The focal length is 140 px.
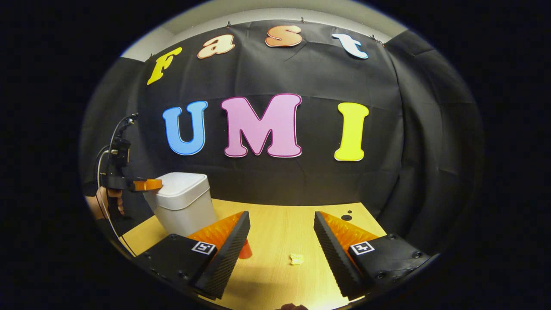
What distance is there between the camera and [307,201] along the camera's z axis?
711mm

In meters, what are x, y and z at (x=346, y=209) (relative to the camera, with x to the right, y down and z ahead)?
(0.397, 0.324, 0.666)

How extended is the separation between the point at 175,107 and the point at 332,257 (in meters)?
0.877

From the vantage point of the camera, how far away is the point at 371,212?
723 mm

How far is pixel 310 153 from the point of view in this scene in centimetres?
61.3

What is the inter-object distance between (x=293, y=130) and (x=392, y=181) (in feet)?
2.460

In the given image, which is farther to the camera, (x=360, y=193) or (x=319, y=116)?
(x=360, y=193)

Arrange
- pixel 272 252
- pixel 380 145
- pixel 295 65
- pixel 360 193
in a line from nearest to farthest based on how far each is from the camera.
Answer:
pixel 272 252 < pixel 295 65 < pixel 380 145 < pixel 360 193

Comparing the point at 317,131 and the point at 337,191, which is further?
the point at 337,191

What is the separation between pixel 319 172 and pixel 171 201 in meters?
0.619

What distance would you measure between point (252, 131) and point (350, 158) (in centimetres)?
49.5

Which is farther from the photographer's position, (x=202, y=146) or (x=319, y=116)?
(x=202, y=146)

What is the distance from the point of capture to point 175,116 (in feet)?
1.864

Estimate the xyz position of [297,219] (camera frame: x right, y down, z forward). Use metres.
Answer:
(0.100, 0.339, 0.615)

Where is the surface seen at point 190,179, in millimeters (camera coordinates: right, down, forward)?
(-309, 81, 410)

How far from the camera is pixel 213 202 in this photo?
2.421 ft

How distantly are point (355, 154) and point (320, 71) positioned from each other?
0.495 m

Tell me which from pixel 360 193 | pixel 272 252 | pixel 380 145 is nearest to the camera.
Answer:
pixel 272 252

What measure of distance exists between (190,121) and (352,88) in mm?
842

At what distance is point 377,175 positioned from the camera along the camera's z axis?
63.8 cm

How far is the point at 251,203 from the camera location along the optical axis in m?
0.753

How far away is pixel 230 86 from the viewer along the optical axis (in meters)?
0.539

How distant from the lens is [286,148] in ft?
1.994
